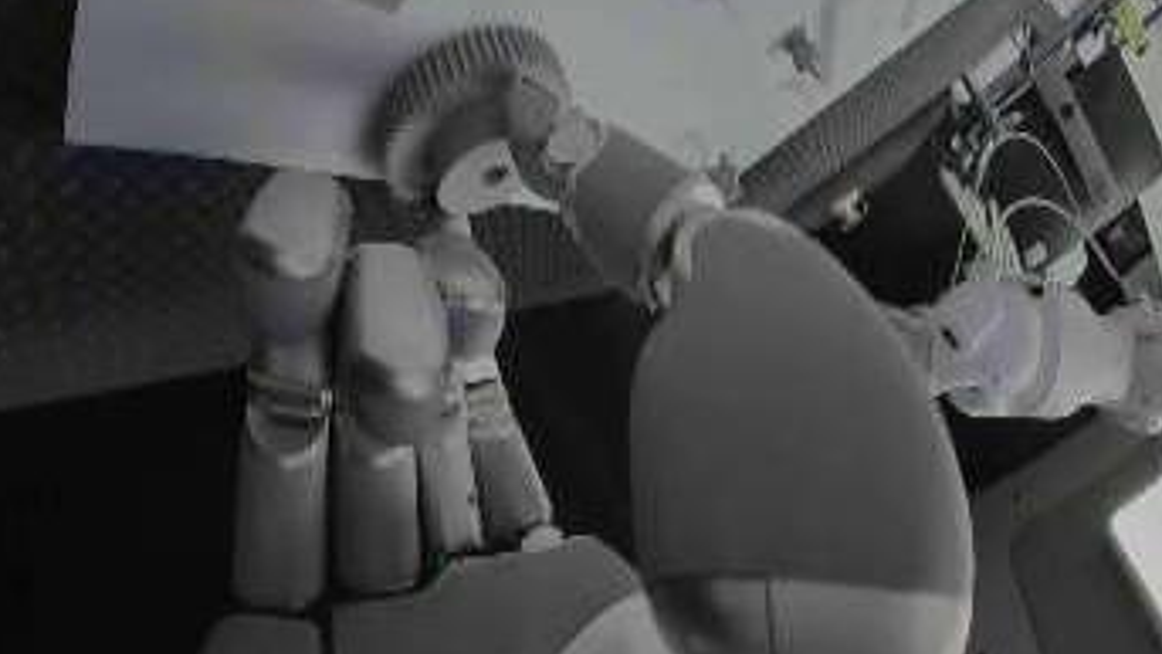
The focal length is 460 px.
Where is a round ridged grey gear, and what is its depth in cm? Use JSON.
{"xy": [475, 62], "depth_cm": 10.6}
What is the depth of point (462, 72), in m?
0.11
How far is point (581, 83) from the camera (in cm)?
15.5
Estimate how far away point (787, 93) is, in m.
0.26
